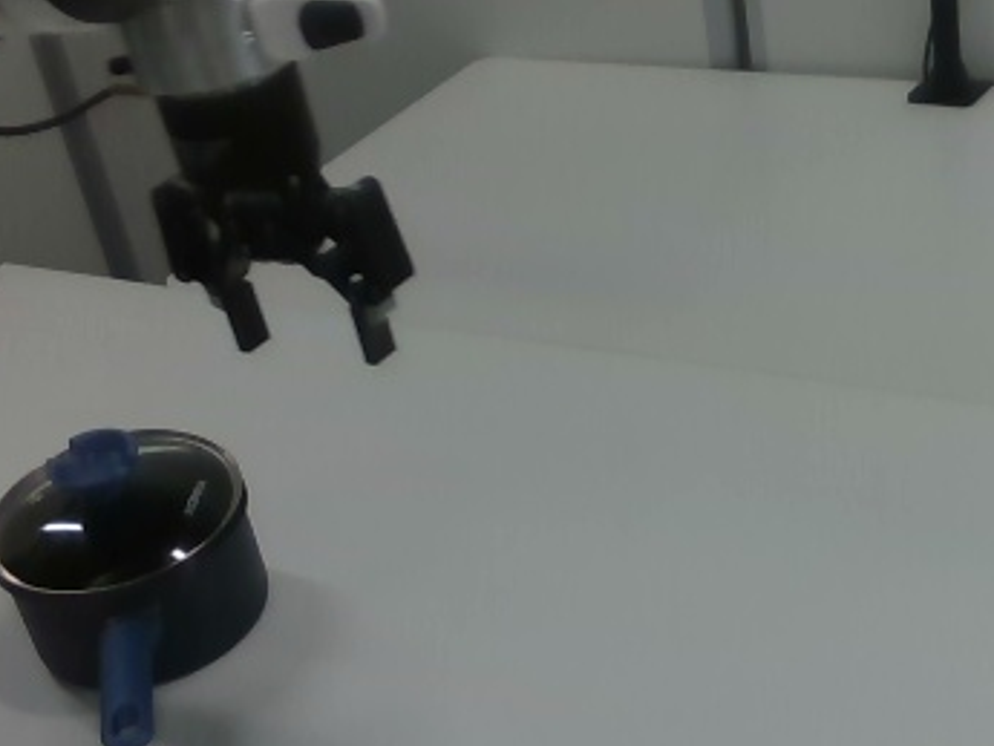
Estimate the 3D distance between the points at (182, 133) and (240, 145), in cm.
3.1
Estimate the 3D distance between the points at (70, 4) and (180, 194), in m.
0.209
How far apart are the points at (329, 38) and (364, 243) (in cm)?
10.5
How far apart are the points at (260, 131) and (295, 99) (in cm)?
2.8
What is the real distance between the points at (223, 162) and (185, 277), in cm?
11.6
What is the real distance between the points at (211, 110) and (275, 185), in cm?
5.5
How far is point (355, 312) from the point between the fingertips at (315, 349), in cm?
6.0
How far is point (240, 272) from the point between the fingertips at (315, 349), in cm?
6.3
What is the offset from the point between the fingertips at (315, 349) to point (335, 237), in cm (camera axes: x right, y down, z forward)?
1.9, -5.9, -3.8
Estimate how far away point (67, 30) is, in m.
0.790
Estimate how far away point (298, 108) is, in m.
0.913
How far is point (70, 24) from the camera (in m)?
0.781
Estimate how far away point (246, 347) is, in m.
1.008
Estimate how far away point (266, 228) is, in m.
0.933
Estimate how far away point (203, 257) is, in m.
1.002
